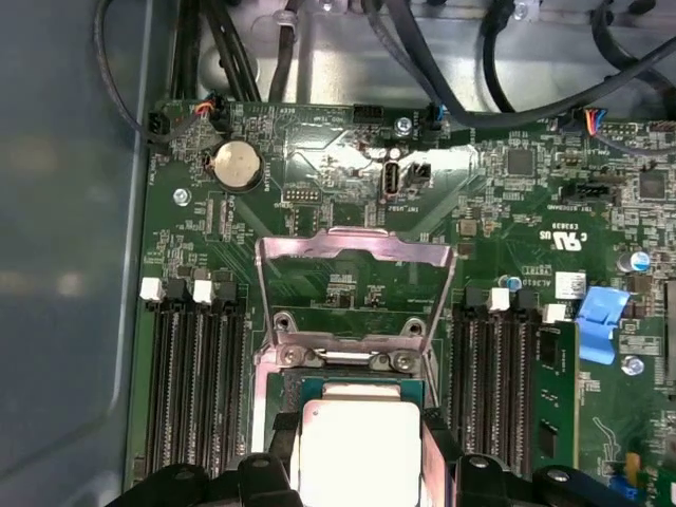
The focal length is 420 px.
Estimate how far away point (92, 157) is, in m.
0.145
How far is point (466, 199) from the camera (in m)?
0.181
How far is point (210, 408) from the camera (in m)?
0.171
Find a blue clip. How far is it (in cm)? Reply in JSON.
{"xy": [599, 314], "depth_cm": 17.2}
